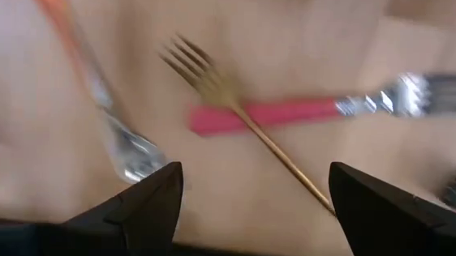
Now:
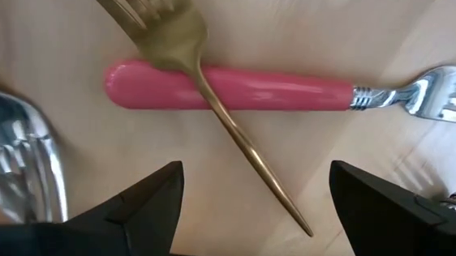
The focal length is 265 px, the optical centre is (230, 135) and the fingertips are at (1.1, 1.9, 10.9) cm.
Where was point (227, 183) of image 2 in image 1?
[269, 182]
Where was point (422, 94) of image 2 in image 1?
[392, 97]
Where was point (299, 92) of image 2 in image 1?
[304, 110]
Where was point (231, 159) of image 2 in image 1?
[270, 163]
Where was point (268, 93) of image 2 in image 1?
[284, 113]
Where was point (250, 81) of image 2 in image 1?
[271, 107]
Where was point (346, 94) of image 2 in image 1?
[334, 105]
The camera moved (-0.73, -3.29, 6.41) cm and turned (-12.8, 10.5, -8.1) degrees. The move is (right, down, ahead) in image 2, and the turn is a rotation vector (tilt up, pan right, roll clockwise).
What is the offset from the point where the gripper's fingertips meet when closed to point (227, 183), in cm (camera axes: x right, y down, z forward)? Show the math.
Match in image 1: (269, 182)
Lens distortion: small
With the camera's turn undone = (269, 182) rotated by (12.8, -10.5, 8.1) degrees = (217, 124)
Parallax in y = 124 − 183 = -59 px
Pixels from centre = 124 − 135 = -11 px
Depth = (focal length × move down − pixels from centre × move ahead) ÷ parallax = (265 × (-3.29) − (-11) × 6.41) ÷ (-59) = (-871.85 − (-70.51)) ÷ (-59) = -801.34 ÷ (-59) = 13.6 cm
Right of the camera = (x − centre x) × depth ÷ focal length = (227 − 230) × 13.6 ÷ 265 = -0.2 cm
Down from the camera = (y − centre y) × depth ÷ focal length = (183 − 135) × 13.6 ÷ 265 = 2.5 cm
Offset = (right, down, depth) − fingertips = (-0.2, 2.5, 13.6) − (1.1, 1.9, 10.9) = (-1.3, 0.6, 2.7) cm
If I closed now, would that point be between the fingertips? no
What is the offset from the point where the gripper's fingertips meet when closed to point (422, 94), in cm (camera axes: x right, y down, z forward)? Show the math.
Match in image 1: (392, 97)
Lens distortion: small
With the camera's turn undone = (392, 97) rotated by (12.8, -10.5, 8.1) degrees = (345, 60)
Parallax in x = 345 − 422 = -77 px
Pixels from centre = 345 − 230 = 115 px
Depth = (focal length × move right − pixels from centre × move ahead) ÷ parallax = (265 × (-0.73) − 115 × 6.41) ÷ (-77) = (-193.45 − 737.15) ÷ (-77) = -930.6 ÷ (-77) = 12.1 cm
Right of the camera = (x − centre x) × depth ÷ focal length = (422 − 230) × 12.1 ÷ 265 = 8.8 cm
Down from the camera = (y − centre y) × depth ÷ focal length = (94 − 135) × 12.1 ÷ 265 = -1.9 cm
Offset = (right, down, depth) − fingertips = (8.8, -1.9, 12.1) − (1.1, 1.9, 10.9) = (7.7, -3.8, 1.2) cm
If I closed now, would that point be between the fingertips? no
